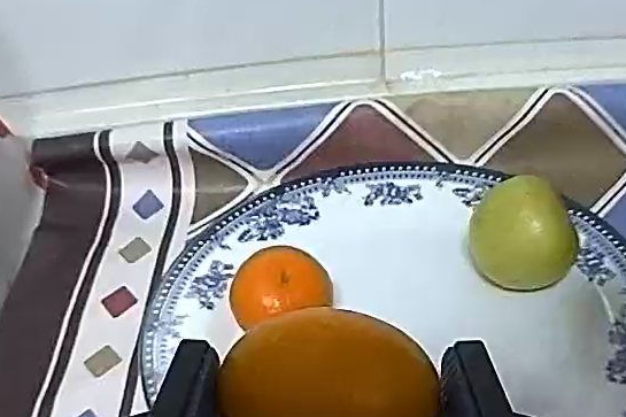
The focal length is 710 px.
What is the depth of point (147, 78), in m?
0.38
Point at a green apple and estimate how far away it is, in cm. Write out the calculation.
Location: (525, 241)
Edge pixels: (495, 188), (545, 287)
Size in pixels = sqrt((545 - 495)^2 + (287 - 188)^2) = 111 px
True size ≈ 4.8 cm
Distance from the camera = focal length * true size / size in pixels = 710 * 4.8 / 111 = 30.7 cm
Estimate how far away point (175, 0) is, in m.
0.36
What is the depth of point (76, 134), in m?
0.37
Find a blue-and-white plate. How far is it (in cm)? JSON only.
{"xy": [577, 350], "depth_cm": 27.0}
